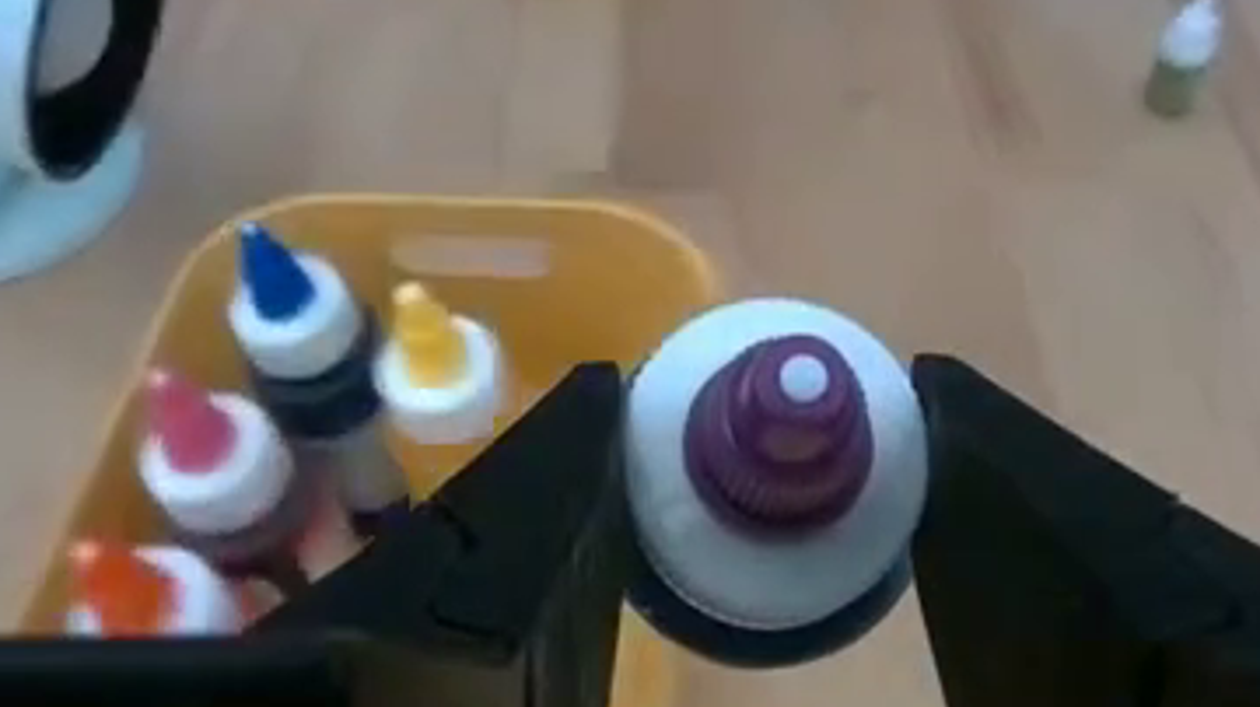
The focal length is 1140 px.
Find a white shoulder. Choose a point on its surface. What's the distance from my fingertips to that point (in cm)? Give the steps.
Where the fingertips would meet: pixel (776, 415), depth ≈ 11.0 cm
White shoulder: pixel (670, 568), depth ≈ 9.1 cm
Ahead = object depth − fingertip depth = 9.1 − 11.0 = -1.9 cm
Right of the fingertips ≈ -1.0 cm
Down from the fingertips ≈ 0.9 cm
Straight-line distance = √(ahead² + right² + down²) = √((-1.9)² + (-1.0)² + 0.9²) = 2.3 cm
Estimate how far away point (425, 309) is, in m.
0.26
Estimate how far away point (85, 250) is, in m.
0.42
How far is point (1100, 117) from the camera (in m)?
0.43
